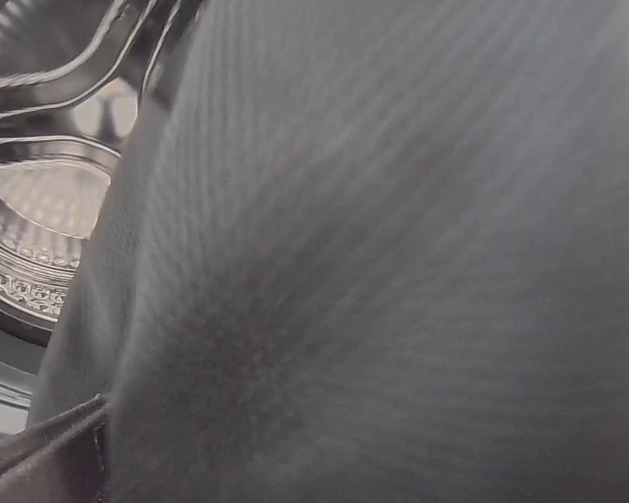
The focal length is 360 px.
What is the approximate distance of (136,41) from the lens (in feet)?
1.123

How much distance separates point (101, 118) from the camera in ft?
1.192

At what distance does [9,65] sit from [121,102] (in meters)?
0.142

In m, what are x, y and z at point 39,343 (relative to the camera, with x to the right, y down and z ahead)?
(-0.205, 0.074, 0.221)

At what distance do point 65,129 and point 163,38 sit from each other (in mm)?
163

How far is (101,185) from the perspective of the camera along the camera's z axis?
410 millimetres

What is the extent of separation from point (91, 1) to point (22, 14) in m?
0.082

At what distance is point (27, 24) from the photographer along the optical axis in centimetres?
27.5

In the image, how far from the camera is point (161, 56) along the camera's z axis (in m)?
0.369

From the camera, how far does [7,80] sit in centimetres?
28.7

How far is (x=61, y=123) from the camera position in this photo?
0.342 m

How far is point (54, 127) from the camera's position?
34.0 centimetres

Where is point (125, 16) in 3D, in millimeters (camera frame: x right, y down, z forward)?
(-222, -271, 326)

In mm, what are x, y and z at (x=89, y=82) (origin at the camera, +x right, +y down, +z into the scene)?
(-259, -190, 331)

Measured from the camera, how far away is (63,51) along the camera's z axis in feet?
0.998
